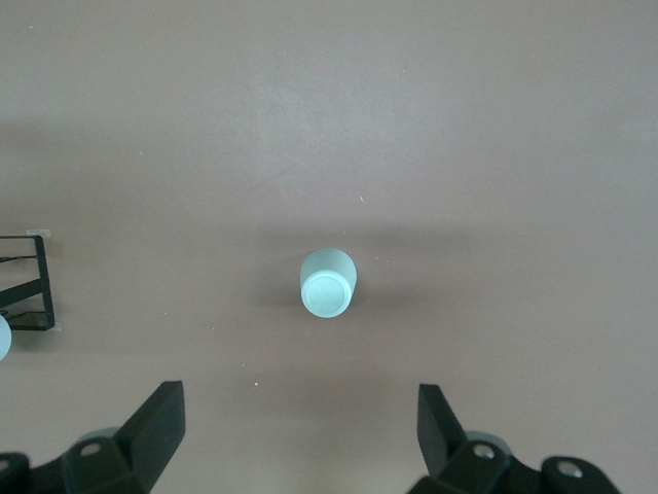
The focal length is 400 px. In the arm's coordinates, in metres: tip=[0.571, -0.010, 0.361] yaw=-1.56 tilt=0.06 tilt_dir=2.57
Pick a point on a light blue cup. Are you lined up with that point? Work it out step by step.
Light blue cup: at (327, 278)
Where the gripper would land: (329, 249)
Offset right in the picture ≈ 0.000 m
Offset up in the picture ≈ -0.020 m
Picture right, in the arm's axes = (cos(yaw), sin(yaw)) = (cos(-1.56), sin(-1.56)) = (0.011, -1.000)
Picture up, in the arm's axes = (-sin(yaw), cos(yaw)) = (1.000, 0.011)
Move = offset right × picture right + offset up × picture up = 0.000 × (0.011, -1.000) + (-0.020) × (1.000, 0.011) = (-0.020, 0.000) m
New position = tip + move = (0.571, -0.010) + (-0.020, 0.000) = (0.551, -0.010) m
Length of the move = √((-0.020)² + 0.000²) = 0.02000 m
Lined up (within 0.02 m)? 0.02000 ≥ 0.02, so no
